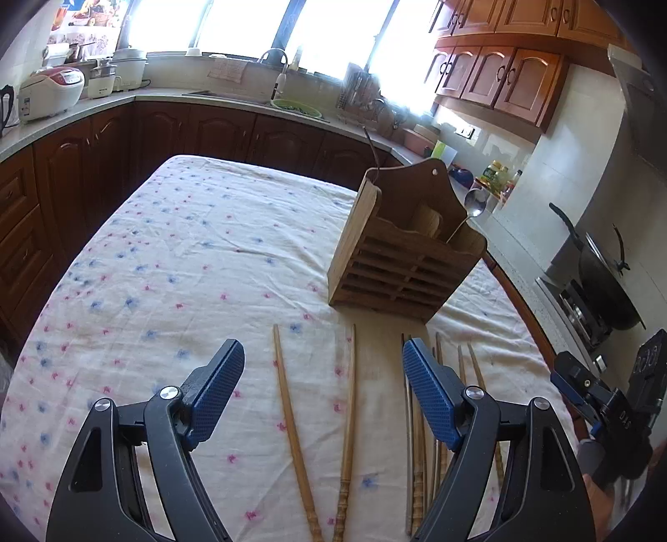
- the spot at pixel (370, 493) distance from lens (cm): 14.3
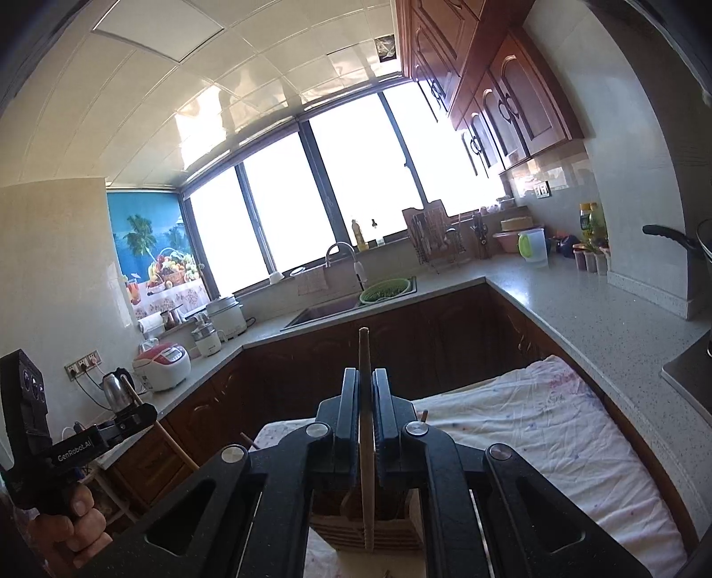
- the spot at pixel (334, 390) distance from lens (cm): 151.9
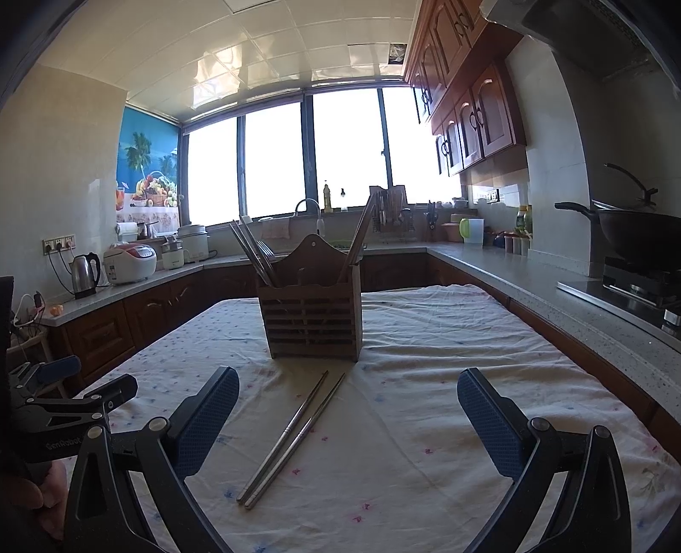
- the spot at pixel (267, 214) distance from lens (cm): 223.4
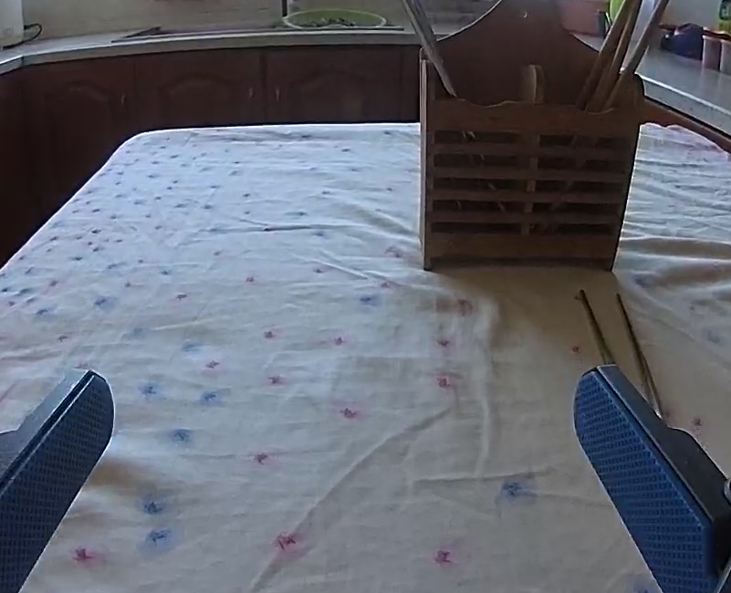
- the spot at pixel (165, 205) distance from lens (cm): 46.3
